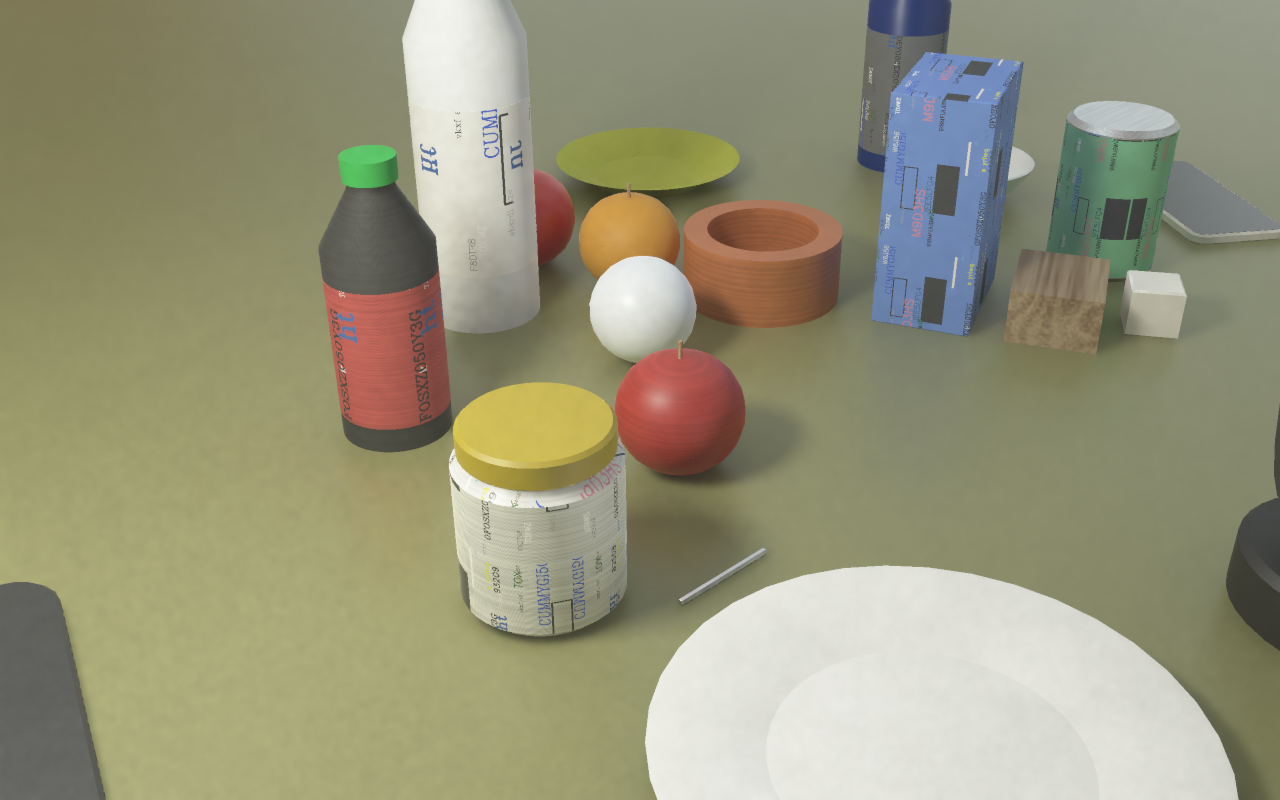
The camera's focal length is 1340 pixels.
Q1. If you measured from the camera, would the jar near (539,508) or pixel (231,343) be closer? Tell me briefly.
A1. Closer: the jar near (539,508)

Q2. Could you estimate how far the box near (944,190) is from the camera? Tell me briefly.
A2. About 33in.

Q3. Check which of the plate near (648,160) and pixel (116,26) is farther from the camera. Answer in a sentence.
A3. Pixel (116,26) is deeper.

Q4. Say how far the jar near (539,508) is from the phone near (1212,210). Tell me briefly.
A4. 27in

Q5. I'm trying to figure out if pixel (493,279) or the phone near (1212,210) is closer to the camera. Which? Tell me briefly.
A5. Pixel (493,279).

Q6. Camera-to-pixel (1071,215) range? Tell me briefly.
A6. Somewhere near 37in.

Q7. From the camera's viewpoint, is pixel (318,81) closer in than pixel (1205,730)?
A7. no

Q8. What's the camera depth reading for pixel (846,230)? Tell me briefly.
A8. Depth: 40in.

